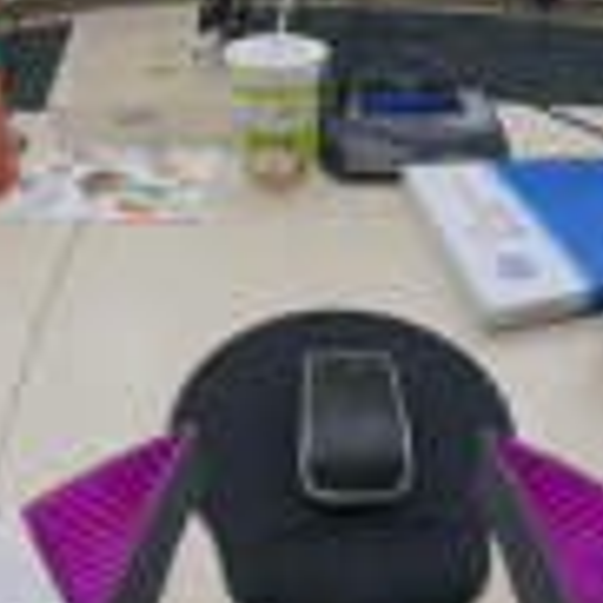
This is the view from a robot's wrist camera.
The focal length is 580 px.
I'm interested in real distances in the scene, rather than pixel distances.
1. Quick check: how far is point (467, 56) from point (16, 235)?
approx 1654 millimeters
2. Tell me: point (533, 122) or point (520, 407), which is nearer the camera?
The nearer one is point (520, 407).
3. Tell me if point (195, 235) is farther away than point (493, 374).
yes
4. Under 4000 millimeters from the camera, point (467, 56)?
yes
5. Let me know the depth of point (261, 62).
Roughly 459 millimeters.
